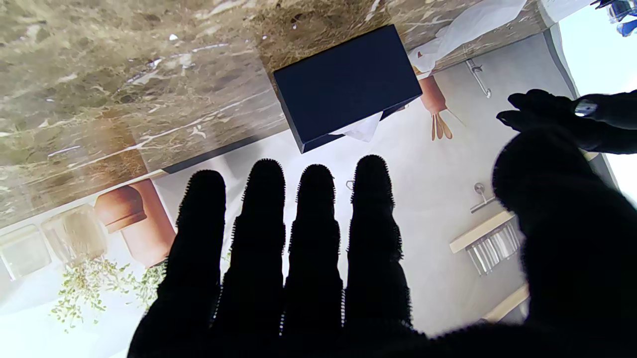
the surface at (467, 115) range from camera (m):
0.757
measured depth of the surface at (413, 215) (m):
0.683
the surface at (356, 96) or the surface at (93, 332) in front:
surface at (356, 96)
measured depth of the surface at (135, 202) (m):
0.512
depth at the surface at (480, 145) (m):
0.754
